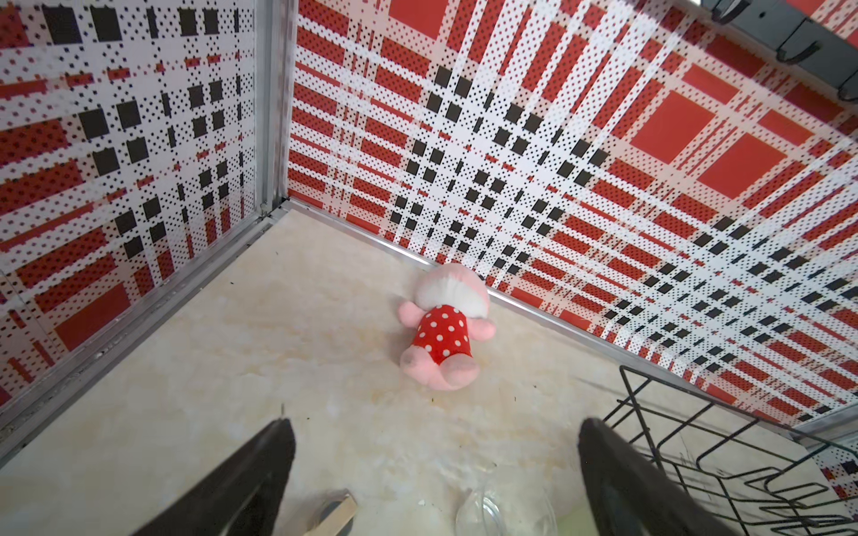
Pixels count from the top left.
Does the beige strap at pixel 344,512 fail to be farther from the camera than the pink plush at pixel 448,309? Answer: yes
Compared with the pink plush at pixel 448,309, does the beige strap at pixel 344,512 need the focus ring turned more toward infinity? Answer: no
